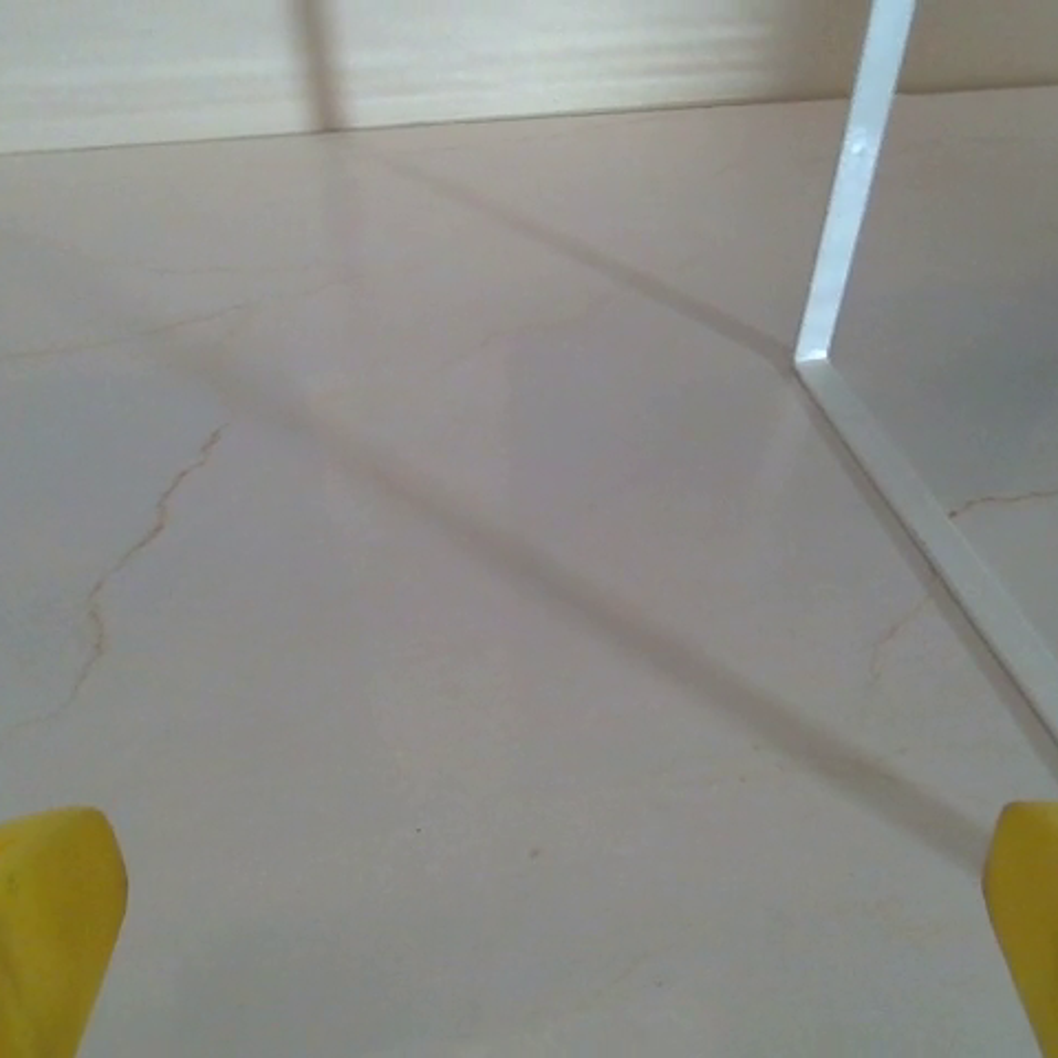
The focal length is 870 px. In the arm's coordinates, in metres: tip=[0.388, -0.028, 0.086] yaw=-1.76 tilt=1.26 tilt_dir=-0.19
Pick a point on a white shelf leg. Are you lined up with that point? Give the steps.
White shelf leg: at (862, 177)
Where the gripper would land if lowered straight down: (544, 1054)
Offset right in the image ≈ 0.086 m
Offset up in the image ≈ 0.191 m
Image right, in the arm's axes = (cos(yaw), sin(yaw)) = (cos(-1.76), sin(-1.76)) = (-0.188, -0.982)
Image up, in the arm's axes = (-sin(yaw), cos(yaw)) = (0.982, -0.188)
Move = offset right · image right + offset up · image up = 0.086 · (-0.188, -0.982) + 0.191 · (0.982, -0.188) = (0.171, -0.120) m
Goal = tip + move = (0.388, -0.028) + (0.171, -0.120) = (0.559, -0.148) m
Distance to move = √(0.171² + (-0.120)²) = 0.209 m
Lined up (within 0.02 m)? 0.209 ≥ 0.02, so no
